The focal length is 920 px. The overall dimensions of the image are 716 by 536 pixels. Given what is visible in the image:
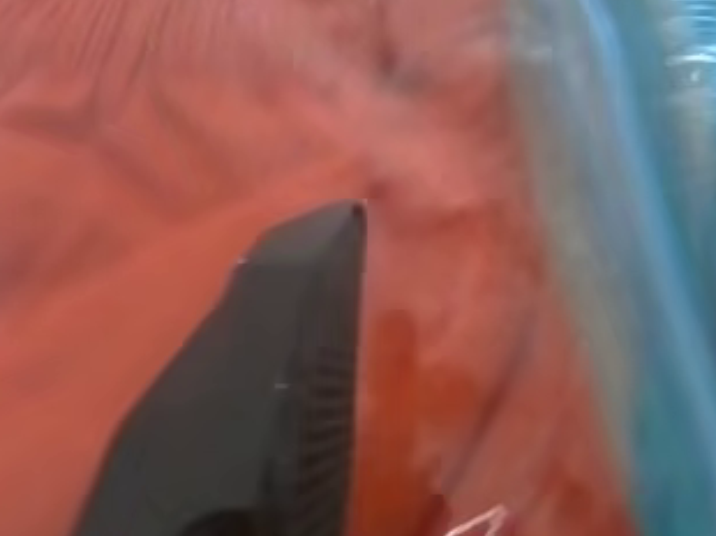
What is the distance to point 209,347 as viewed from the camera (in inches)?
2.84

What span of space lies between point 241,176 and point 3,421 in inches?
2.30

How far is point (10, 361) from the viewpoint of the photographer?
16.7 cm

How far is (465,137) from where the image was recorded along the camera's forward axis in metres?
0.147

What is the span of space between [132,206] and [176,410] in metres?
0.099

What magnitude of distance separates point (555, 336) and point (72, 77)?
10.3 cm

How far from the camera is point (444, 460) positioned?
0.407 feet

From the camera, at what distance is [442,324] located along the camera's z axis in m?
0.133

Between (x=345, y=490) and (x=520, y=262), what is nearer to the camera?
(x=345, y=490)

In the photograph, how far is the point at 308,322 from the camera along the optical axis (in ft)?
0.242

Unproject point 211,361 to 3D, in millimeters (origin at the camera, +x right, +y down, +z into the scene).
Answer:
(-11, 7, 71)

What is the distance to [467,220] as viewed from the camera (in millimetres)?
141

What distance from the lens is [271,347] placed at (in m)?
0.071

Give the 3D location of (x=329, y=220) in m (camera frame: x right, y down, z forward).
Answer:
(-0.003, -0.005, 0.091)

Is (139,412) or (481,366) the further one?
(481,366)

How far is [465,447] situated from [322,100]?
6.6cm

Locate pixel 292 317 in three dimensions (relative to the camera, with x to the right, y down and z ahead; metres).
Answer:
(-0.005, 0.004, 0.073)

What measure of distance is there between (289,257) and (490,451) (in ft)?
0.177

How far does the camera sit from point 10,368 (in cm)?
16.7
